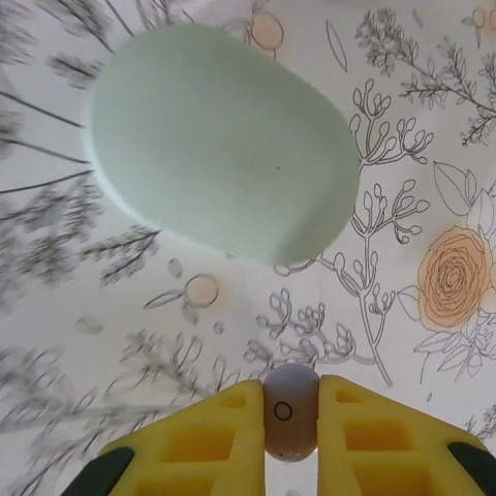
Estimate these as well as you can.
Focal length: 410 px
The closed pale mint-green pebble-shaped case at column 220, row 154: how long, in centimeters? A rough figure will do.
6 cm
Can you estimate how wide the closed pale mint-green pebble-shaped case at column 220, row 154 actually is, in centimeters? A rough figure will do.
4 cm
How far away does the small glossy pinkish-white earbud at column 289, row 408 sit from the point where this was shot, in centimeters? A rough figure will do.
8 cm
What's the camera depth reading for the closed pale mint-green pebble-shaped case at column 220, row 154, in centimeters? A rough figure will do.
8 cm
